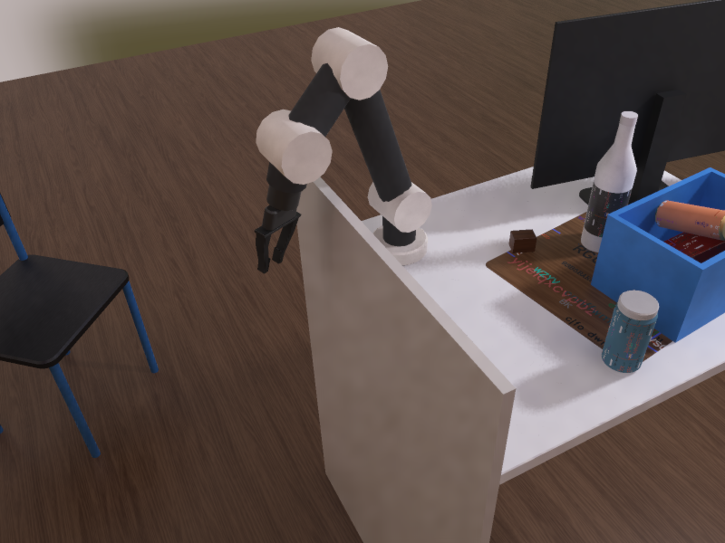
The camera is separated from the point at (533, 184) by 1.4 m.
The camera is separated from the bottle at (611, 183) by 1.3 m.
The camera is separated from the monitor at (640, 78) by 1.3 m.
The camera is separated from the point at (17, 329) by 1.9 m.
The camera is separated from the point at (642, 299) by 1.1 m.
